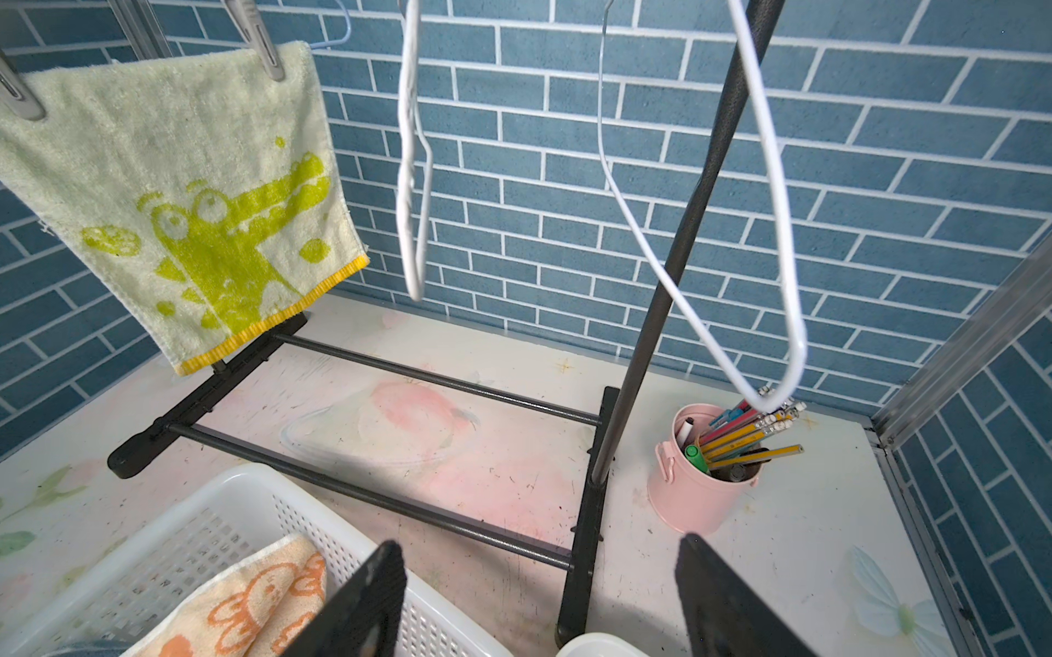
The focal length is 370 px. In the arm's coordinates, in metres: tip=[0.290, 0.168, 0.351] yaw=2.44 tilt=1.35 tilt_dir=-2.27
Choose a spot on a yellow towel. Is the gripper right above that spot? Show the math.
Yellow towel: pixel (188, 189)
Going straight down, the gripper lands: below the picture
Error right in the picture ≈ -0.328 m
Error up in the picture ≈ 0.308 m
Picture right, in the arm's axes = (cos(yaw), sin(yaw)) = (cos(2.44), sin(2.44)) = (-0.764, 0.645)
Picture up, in the arm's axes = (-sin(yaw), cos(yaw)) = (-0.645, -0.764)
Move = error right × picture right + error up × picture up = -0.328 × (-0.764, 0.645) + 0.308 × (-0.645, -0.764) = (0.052, -0.447) m
Goal = tip + move = (0.290, 0.168) + (0.052, -0.447) = (0.342, -0.279) m
Distance to move = √(0.052² + (-0.447)²) = 0.450 m
Lined up (within 0.02 m)? 0.450 ≥ 0.02, so no
